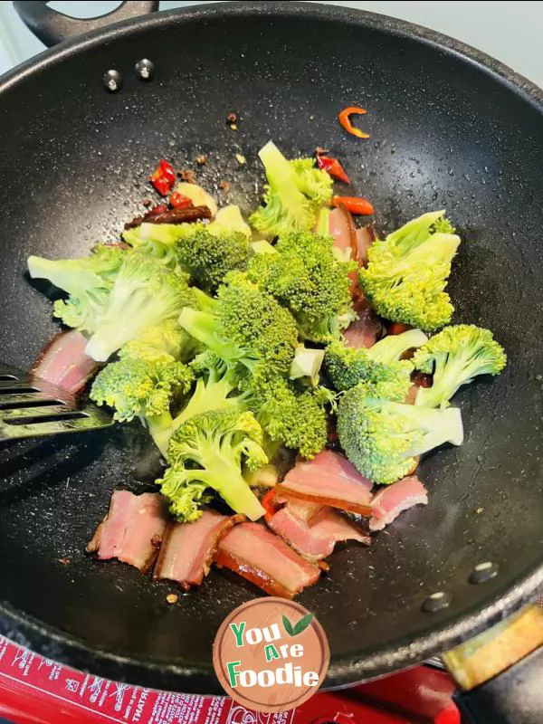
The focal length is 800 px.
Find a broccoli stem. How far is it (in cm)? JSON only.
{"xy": [229, 483], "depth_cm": 36.0}
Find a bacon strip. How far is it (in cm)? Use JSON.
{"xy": [265, 560], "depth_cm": 34.5}
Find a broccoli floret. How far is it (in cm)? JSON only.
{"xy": [196, 243], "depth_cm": 38.9}
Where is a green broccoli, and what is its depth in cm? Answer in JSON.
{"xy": [146, 382], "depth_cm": 36.1}
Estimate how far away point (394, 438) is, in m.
0.358
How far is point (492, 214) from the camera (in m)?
0.404
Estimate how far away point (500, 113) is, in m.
0.397
